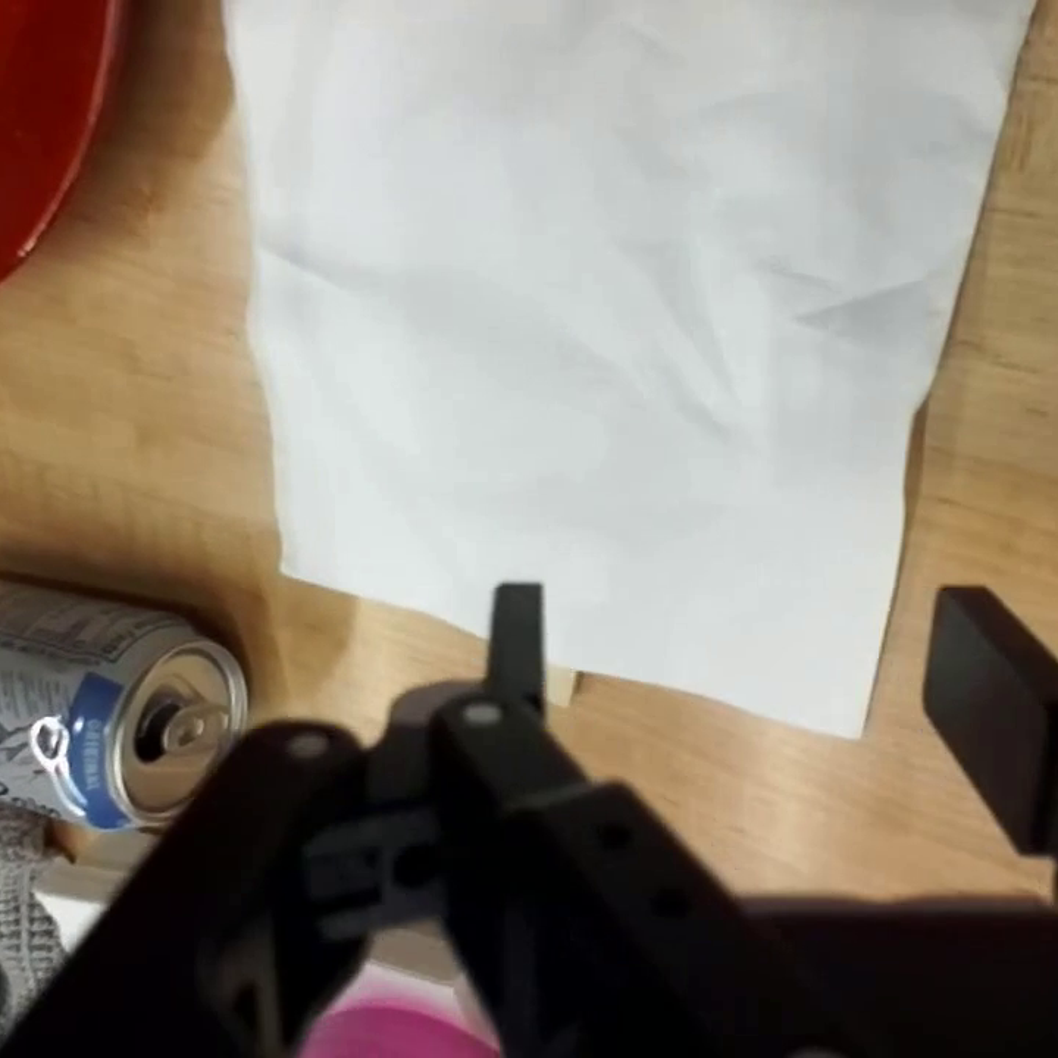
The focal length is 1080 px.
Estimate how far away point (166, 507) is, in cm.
32.2
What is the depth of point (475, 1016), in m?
0.316
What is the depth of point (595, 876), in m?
0.088
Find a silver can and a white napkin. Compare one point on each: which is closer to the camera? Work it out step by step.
Silver can: pixel (40, 695), depth: about 29.4 cm
White napkin: pixel (614, 203), depth: about 22.3 cm
Compare the depths: 22.3 < 29.4
Answer: white napkin
